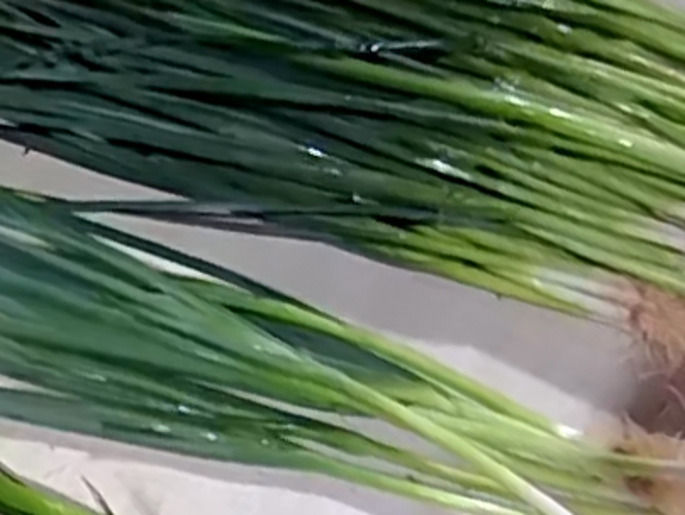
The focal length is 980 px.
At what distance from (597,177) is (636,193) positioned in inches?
1.08

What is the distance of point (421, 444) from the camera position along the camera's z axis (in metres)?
0.612

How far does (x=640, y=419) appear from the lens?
2.204ft

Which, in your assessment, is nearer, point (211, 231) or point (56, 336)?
point (56, 336)

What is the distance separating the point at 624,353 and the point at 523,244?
101 millimetres

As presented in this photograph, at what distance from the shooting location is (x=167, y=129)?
0.716m

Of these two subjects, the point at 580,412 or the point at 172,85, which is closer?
the point at 580,412

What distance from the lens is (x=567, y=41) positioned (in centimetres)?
72.2

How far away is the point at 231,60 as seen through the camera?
72.9 cm

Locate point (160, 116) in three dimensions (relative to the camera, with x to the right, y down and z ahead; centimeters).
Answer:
(-13.5, -10.5, 71.8)

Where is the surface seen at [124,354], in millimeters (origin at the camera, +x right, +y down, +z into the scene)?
(-141, 63, 622)

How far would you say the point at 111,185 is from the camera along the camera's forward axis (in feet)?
2.421

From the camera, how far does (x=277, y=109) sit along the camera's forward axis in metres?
0.710

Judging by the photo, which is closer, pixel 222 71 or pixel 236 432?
pixel 236 432

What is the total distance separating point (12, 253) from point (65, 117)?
0.410ft

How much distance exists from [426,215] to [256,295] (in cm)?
13.2

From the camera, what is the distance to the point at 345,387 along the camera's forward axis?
0.608 m

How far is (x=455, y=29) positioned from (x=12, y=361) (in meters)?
0.397

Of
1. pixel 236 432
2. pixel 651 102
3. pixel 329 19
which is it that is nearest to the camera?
pixel 236 432

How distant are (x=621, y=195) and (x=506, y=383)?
5.79 inches

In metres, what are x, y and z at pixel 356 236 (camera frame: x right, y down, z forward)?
(0.010, -0.015, 0.709)

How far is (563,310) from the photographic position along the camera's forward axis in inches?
27.05

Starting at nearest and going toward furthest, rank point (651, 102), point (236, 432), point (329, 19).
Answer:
1. point (236, 432)
2. point (651, 102)
3. point (329, 19)
